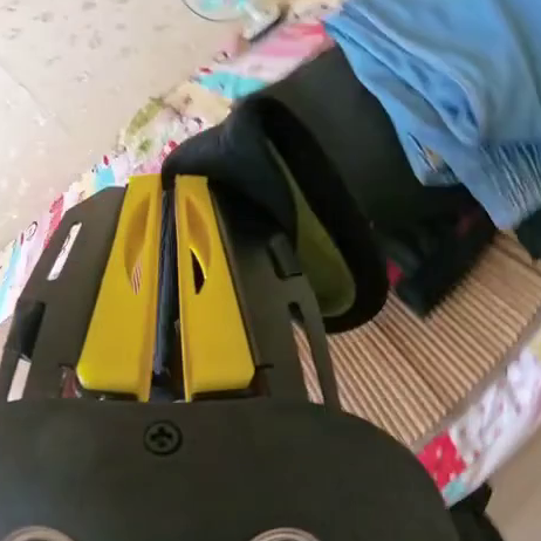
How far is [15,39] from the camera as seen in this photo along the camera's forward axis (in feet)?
2.883

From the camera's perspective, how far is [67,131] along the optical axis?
1229 mm

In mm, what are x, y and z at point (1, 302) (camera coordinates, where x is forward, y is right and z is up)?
(1012, -1012, -188)

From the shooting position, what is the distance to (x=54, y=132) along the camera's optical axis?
3.949 feet

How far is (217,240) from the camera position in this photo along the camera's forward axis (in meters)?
0.091

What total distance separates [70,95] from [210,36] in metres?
0.719

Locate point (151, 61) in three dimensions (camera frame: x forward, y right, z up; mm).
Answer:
(1206, -490, 926)

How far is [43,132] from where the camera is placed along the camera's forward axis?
1.182 metres

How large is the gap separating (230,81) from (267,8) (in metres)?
0.463

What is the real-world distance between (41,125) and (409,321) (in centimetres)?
159.0

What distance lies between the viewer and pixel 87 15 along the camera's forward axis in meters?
0.965

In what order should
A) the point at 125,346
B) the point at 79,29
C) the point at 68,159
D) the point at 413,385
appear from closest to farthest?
the point at 125,346, the point at 413,385, the point at 79,29, the point at 68,159

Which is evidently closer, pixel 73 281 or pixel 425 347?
pixel 73 281

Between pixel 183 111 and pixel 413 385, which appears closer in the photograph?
pixel 413 385

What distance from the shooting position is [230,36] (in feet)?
4.195

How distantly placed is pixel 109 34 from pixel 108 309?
1.548 m

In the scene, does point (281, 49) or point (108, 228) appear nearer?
point (108, 228)

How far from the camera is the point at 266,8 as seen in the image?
1.148 m

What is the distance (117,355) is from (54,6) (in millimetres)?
1616

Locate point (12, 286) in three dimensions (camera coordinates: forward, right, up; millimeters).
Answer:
(1042, -987, -118)

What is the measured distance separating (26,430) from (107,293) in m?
0.037

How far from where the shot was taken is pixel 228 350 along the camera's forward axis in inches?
2.84

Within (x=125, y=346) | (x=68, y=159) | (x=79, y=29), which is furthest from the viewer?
(x=68, y=159)
